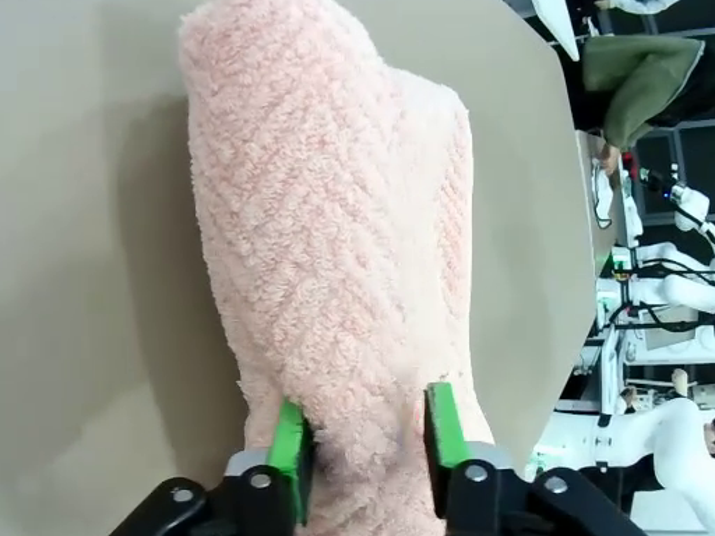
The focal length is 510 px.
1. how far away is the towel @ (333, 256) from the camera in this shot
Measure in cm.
In camera coordinates, the towel @ (333, 256) has a depth of 14 centimeters.
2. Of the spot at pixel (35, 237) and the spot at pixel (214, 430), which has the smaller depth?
Looking at the spot at pixel (35, 237) and the spot at pixel (214, 430), what sits nearer the lens is the spot at pixel (35, 237).
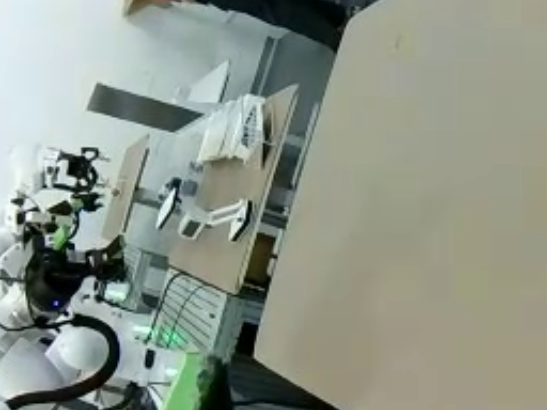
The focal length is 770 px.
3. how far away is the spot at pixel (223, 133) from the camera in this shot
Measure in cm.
In camera coordinates, the spot at pixel (223, 133) has a depth of 259 centimeters.
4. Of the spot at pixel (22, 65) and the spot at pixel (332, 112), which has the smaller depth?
Looking at the spot at pixel (22, 65) and the spot at pixel (332, 112), what sits nearer the lens is the spot at pixel (332, 112).
